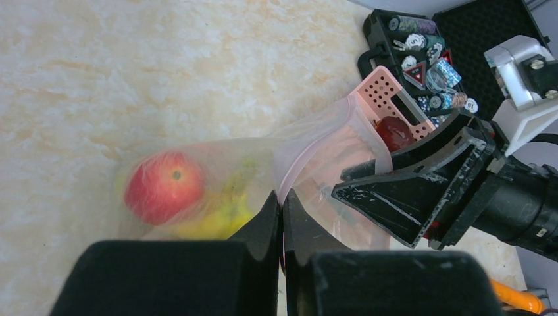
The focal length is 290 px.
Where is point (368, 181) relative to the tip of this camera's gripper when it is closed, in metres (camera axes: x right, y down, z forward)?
(0.066, -0.001, 0.072)

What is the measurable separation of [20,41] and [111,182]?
0.735 feet

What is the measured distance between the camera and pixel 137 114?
16.24 inches

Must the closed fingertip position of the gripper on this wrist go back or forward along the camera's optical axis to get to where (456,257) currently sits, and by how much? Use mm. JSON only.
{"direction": "back", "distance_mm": 116}

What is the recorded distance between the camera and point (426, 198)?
203 mm

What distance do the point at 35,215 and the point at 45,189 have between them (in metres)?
0.03

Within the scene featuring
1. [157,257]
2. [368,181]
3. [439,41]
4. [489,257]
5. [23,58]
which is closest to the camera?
[157,257]

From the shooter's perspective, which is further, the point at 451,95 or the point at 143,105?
the point at 451,95

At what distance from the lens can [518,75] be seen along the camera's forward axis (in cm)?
17.5

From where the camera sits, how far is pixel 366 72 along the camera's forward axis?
24.92 inches

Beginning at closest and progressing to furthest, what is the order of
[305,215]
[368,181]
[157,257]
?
[157,257], [305,215], [368,181]

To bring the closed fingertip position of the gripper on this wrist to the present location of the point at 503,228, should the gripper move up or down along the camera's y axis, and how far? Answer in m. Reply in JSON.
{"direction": "down", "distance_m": 0.031}

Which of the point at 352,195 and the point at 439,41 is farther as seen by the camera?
the point at 439,41

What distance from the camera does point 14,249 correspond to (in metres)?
0.32

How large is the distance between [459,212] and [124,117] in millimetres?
418

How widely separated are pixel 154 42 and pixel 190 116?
13.8 cm

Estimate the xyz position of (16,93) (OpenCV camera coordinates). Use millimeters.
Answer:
(-340, -82, 358)

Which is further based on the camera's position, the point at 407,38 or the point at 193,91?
the point at 407,38

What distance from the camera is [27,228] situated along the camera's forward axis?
32.5 cm

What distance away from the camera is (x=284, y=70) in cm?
55.3

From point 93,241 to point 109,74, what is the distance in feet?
0.77

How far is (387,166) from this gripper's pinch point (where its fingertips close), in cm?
13.8

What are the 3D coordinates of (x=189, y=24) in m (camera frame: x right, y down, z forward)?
(-0.165, -0.233, 0.493)

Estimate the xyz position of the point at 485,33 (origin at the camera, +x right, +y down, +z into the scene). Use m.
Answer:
(0.512, -0.316, 0.711)

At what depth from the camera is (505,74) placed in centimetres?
17.8

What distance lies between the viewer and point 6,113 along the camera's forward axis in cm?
34.8

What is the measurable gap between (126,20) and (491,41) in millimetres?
817
